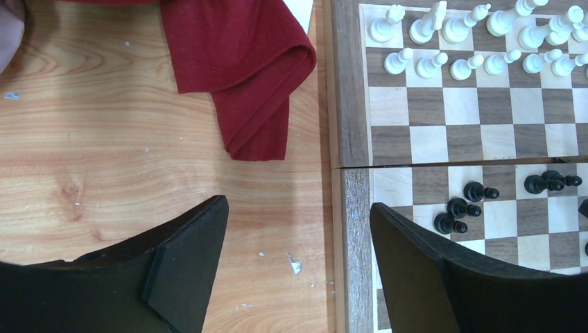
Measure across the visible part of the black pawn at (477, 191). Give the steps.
Physical size ≈ 2.4 cm
Endpoints: (463, 191), (498, 191)
Size in the image = 498 − 463 = 35 px
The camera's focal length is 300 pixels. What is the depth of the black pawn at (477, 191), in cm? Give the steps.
Depth = focal length × physical size ÷ size in the image = 300 × 2.4 ÷ 35 = 20.6 cm
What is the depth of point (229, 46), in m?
0.205
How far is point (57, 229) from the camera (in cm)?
20.5
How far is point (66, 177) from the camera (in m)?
0.207
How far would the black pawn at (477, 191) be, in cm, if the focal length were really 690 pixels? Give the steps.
Depth = focal length × physical size ÷ size in the image = 690 × 2.4 ÷ 35 = 47.3 cm
